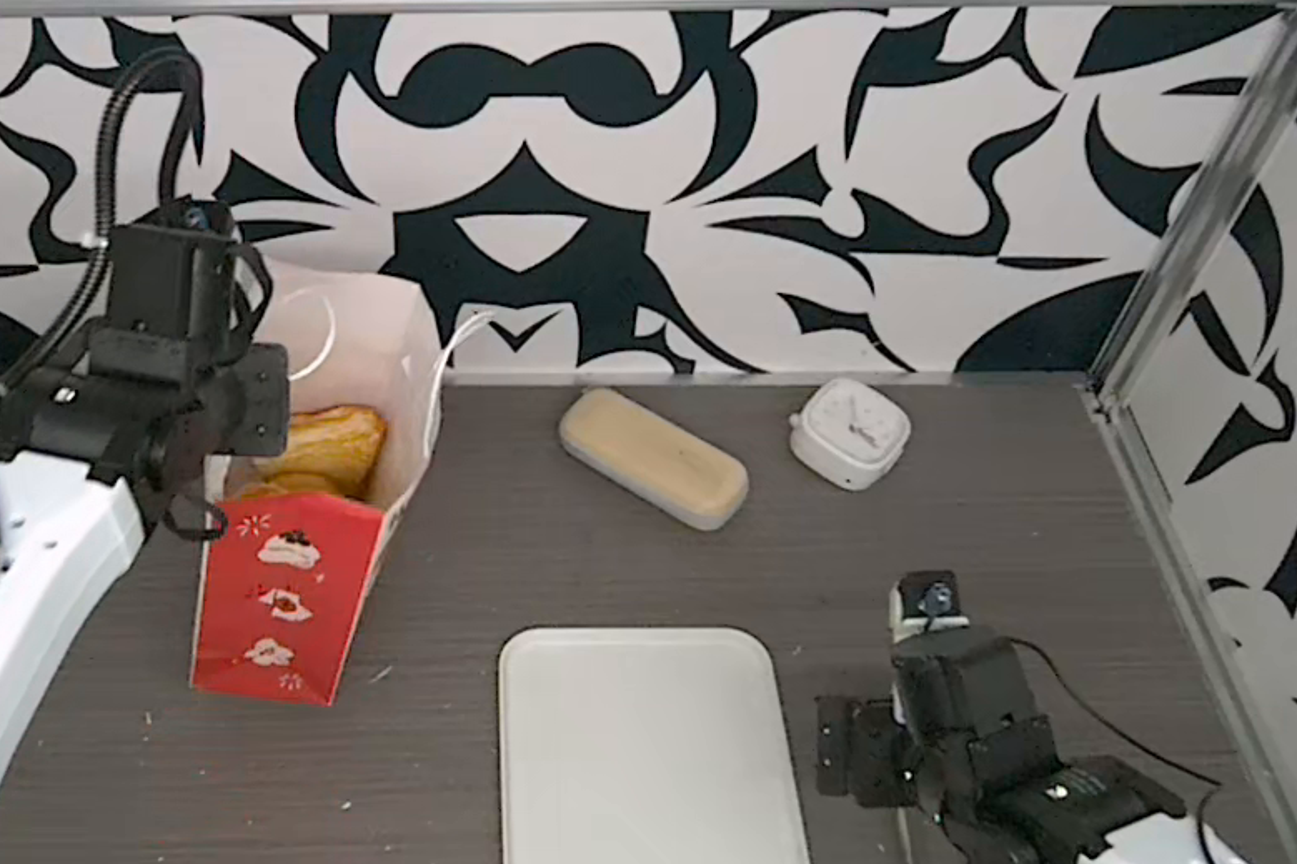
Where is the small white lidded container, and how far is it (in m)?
(851, 433), 1.148 m
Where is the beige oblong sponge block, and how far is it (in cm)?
(636, 453), 114.0 cm
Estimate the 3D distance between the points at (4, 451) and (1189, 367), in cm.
107.0
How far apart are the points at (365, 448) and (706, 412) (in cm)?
36.6
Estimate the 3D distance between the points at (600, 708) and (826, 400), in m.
0.39
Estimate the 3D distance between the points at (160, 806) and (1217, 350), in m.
0.99
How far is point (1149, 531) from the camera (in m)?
1.17
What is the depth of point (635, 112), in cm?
105.9
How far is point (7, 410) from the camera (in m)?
0.57
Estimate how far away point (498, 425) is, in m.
1.19
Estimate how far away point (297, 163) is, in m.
1.10
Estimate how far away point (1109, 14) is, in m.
0.99
